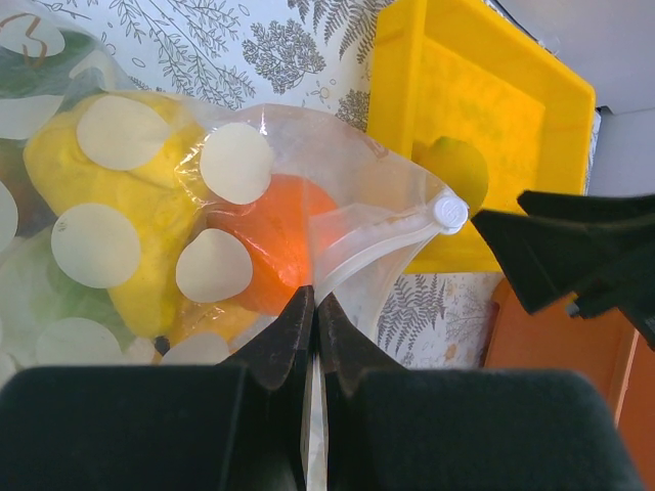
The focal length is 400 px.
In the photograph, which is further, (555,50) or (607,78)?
(607,78)

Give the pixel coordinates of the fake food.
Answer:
(271, 240)

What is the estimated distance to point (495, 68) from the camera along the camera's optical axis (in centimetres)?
46.1

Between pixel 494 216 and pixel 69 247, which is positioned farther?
pixel 494 216

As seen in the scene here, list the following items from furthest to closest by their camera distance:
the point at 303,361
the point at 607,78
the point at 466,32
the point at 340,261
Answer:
the point at 607,78 → the point at 466,32 → the point at 340,261 → the point at 303,361

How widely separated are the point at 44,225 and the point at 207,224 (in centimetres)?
7.3

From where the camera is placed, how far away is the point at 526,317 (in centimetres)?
50.2

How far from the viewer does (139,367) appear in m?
0.034

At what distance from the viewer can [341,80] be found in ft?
1.139

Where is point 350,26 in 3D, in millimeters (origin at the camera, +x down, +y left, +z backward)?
(-194, -27, -346)

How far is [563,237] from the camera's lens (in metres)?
0.246

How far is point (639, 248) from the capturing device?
214mm

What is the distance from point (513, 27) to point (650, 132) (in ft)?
1.636

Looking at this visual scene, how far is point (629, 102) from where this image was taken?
70.0 centimetres

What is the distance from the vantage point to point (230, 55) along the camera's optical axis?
28.4cm

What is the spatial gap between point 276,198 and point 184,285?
5.3 cm

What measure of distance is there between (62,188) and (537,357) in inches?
19.97

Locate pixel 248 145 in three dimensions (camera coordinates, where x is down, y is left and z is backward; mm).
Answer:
(-46, 32, -178)

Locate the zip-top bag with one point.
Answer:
(343, 153)
